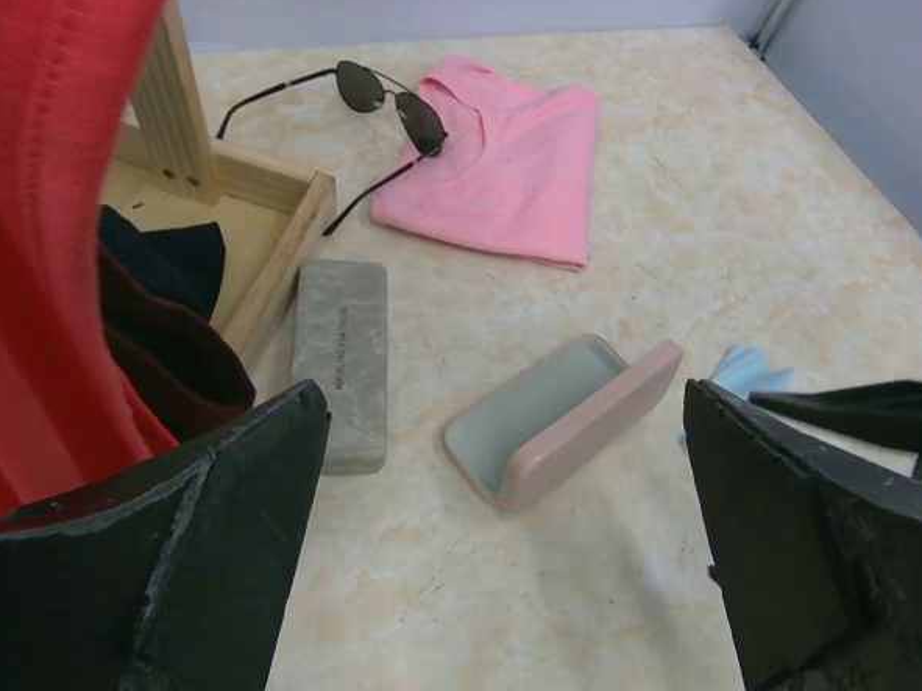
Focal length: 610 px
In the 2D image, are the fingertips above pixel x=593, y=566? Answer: Yes.
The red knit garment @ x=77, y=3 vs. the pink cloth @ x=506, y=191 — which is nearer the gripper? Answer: That's the red knit garment.
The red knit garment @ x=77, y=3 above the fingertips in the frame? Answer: Yes.
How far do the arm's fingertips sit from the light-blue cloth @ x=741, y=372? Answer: About 43.5 cm from the light-blue cloth @ x=741, y=372.
